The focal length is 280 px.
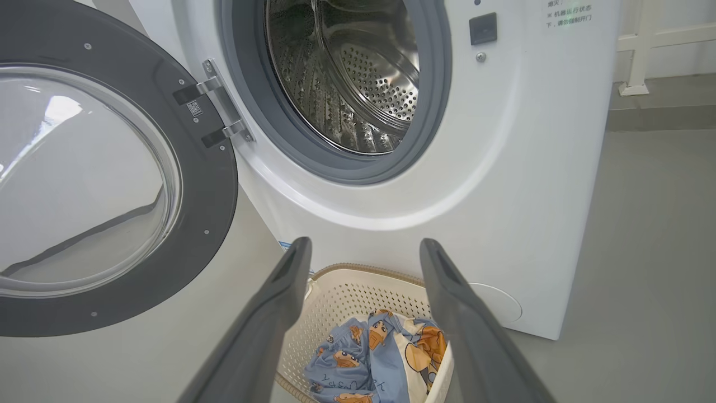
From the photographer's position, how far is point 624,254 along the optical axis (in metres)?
0.52

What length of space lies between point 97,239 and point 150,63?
278 millimetres

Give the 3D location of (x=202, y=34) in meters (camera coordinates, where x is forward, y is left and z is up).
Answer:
(0.405, 0.228, 0.280)

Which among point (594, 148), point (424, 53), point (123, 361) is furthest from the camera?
point (123, 361)

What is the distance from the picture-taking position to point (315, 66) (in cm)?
62.6

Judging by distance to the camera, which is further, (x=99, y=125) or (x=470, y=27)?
(x=99, y=125)

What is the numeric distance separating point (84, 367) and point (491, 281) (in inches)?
43.20

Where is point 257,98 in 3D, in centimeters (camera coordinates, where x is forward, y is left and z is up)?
(44.3, 15.9, 19.8)

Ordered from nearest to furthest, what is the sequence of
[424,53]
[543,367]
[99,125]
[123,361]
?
[424,53], [99,125], [543,367], [123,361]

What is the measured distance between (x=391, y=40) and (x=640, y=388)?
74.8cm

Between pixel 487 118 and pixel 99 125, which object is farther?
pixel 99 125

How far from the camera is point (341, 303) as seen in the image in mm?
579

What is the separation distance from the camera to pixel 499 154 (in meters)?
0.28

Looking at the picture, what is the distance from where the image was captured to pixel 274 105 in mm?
471

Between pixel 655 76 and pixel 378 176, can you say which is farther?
pixel 655 76

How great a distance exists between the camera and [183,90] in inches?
16.49

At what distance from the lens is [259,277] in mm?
824

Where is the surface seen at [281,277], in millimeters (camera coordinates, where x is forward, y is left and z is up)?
(87, 24, -17)

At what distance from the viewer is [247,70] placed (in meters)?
0.42

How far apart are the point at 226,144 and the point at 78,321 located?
1.199 feet

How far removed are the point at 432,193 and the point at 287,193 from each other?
28.4 centimetres

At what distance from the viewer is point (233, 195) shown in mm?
511

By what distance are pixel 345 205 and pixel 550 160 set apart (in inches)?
12.12
